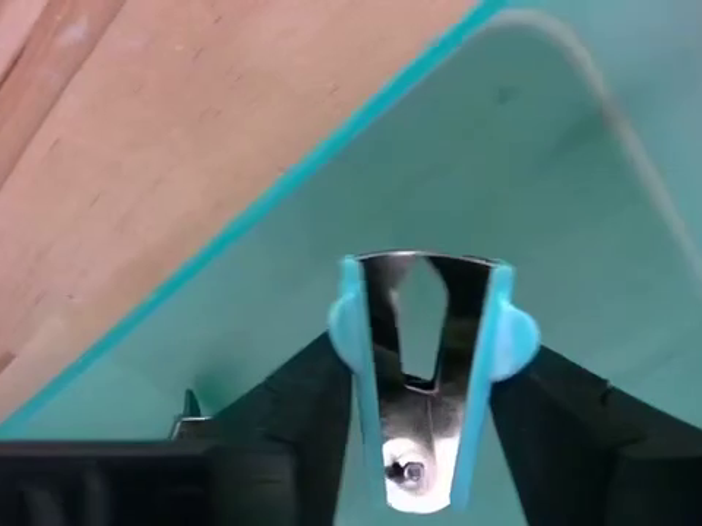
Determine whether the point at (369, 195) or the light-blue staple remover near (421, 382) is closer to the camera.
the light-blue staple remover near (421, 382)
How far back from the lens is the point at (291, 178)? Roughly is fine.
12 cm
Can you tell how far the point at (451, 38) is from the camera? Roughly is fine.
11 cm
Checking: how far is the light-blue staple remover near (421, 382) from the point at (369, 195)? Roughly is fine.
6 cm
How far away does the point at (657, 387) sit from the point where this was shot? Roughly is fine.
15 cm
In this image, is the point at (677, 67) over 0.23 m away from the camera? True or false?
false
